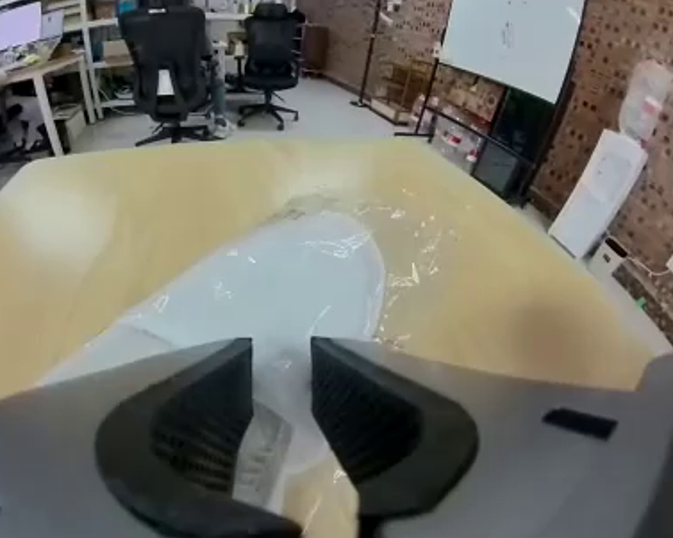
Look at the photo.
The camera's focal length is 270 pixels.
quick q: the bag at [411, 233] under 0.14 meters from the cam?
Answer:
no
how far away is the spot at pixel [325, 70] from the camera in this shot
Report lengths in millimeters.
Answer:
around 4440 millimeters
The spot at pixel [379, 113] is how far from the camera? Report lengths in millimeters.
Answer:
around 3237 millimeters
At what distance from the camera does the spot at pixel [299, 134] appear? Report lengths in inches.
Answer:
around 89.0 inches
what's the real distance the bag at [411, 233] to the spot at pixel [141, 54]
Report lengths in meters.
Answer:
around 1.819 meters
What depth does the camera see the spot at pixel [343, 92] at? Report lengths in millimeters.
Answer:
around 3858 millimeters
